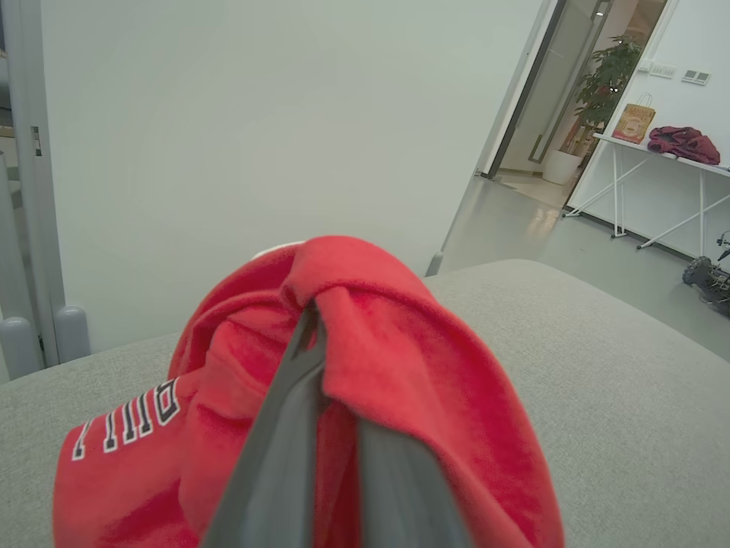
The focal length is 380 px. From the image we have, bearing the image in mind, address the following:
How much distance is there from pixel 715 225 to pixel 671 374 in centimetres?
316.1

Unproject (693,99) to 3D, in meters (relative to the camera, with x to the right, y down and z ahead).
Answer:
(2.386, -1.273, 2.862)

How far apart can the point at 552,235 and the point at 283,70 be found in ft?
8.94

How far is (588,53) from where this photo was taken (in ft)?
12.80

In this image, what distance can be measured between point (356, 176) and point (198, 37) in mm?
388

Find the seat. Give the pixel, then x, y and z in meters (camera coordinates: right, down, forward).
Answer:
(635, 395), at (0.343, 0.155, 0.505)

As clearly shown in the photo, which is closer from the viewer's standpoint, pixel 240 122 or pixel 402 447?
pixel 402 447

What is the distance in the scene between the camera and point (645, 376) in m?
0.56

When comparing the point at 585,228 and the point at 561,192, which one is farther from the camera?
the point at 561,192

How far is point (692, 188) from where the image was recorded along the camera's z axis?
2958 mm

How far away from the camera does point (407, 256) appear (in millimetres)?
1064

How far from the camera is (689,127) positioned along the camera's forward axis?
285.7 centimetres

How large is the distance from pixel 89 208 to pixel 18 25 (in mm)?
219

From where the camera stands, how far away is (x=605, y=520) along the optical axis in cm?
31.6

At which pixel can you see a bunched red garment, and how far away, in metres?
(431, 366), 0.090 metres

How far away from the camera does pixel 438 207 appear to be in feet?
3.43

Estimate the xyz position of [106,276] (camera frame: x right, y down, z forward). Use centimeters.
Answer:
(-40.0, 0.4, 53.6)

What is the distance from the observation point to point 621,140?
10.221ft

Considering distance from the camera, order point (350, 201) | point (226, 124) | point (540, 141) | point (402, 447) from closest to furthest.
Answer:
point (402, 447) → point (226, 124) → point (350, 201) → point (540, 141)
